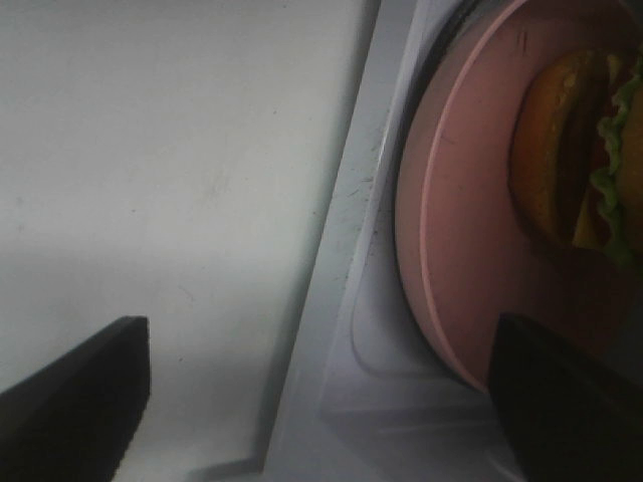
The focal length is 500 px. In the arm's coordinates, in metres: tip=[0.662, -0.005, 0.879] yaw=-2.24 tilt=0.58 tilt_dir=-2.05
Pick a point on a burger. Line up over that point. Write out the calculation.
Burger: at (577, 148)
Spot straight below the gripper: (161, 228)
Error right in the picture: about 0.203 m
Error up in the picture: about 0.032 m
Picture right, in the arm's axes = (cos(yaw), sin(yaw)) = (cos(-2.24), sin(-2.24)) = (-0.620, -0.784)
Picture up, in the arm's axes = (-sin(yaw), cos(yaw)) = (0.784, -0.620)
Move = error right * picture right + error up * picture up = 0.203 * (-0.620, -0.784) + 0.032 * (0.784, -0.620) = (-0.101, -0.179) m
Goal = tip + move = (0.662, -0.005) + (-0.101, -0.179) = (0.561, -0.184) m
Length of the move = sqrt((-0.101)^2 + (-0.179)^2) = 0.206 m
Lined up before the move (within 0.02 m)? 0.206 >= 0.02, so no
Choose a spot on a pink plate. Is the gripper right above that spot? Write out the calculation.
Pink plate: at (472, 266)
Spot straight below the gripper: (161, 228)
Error right in the picture: about 0.159 m
Error up in the picture: about -0.035 m
Picture right, in the arm's axes = (cos(yaw), sin(yaw)) = (cos(-2.24), sin(-2.24)) = (-0.620, -0.784)
Picture up, in the arm's axes = (-sin(yaw), cos(yaw)) = (0.784, -0.620)
Move = error right * picture right + error up * picture up = 0.159 * (-0.620, -0.784) + (-0.035) * (0.784, -0.620) = (-0.126, -0.103) m
Goal = tip + move = (0.662, -0.005) + (-0.126, -0.103) = (0.536, -0.108) m
Length of the move = sqrt((-0.126)^2 + (-0.103)^2) = 0.163 m
Lined up (within 0.02 m)? 0.163 >= 0.02, so no
